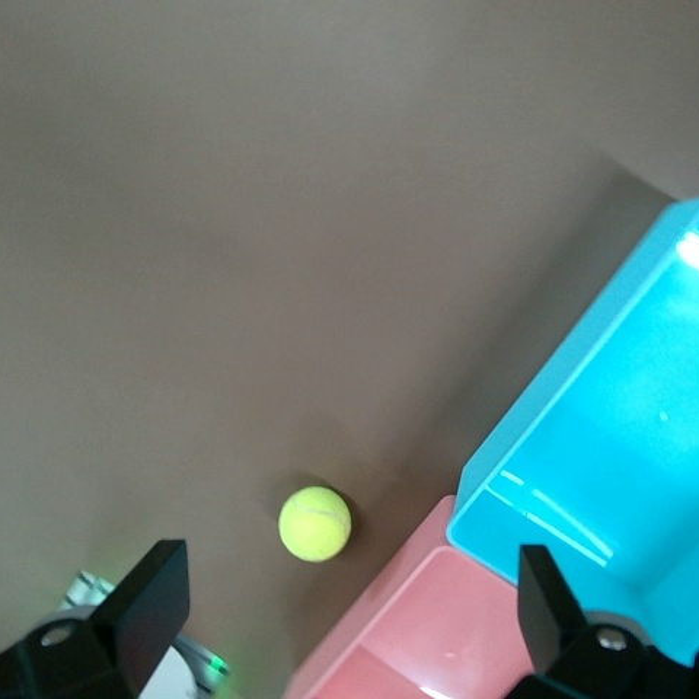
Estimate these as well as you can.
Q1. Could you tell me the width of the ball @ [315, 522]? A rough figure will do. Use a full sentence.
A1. The physical width of the ball @ [315, 522] comes out to 68 millimeters.

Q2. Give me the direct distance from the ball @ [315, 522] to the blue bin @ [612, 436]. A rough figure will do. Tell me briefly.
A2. Straight-line distance, the ball @ [315, 522] to the blue bin @ [612, 436]: 275 millimeters.

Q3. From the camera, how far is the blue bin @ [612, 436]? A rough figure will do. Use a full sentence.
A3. The camera's distance to the blue bin @ [612, 436] comes out to 496 millimeters.

